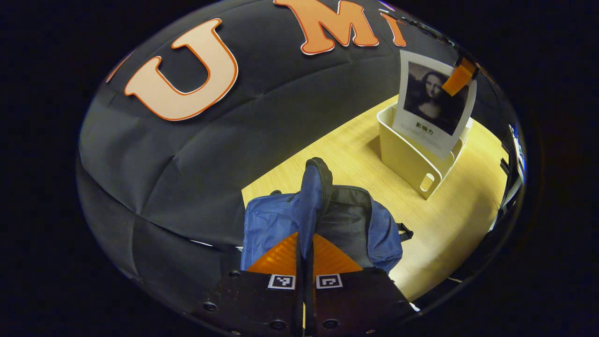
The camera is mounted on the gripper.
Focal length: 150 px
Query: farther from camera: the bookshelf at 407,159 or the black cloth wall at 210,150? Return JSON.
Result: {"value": "black cloth wall"}
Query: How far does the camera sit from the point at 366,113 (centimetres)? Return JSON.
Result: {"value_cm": 62.0}
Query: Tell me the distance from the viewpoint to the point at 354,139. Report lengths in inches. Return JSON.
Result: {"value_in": 22.8}
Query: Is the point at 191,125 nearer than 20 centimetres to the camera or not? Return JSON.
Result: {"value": false}
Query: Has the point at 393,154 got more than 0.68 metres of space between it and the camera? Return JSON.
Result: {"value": false}
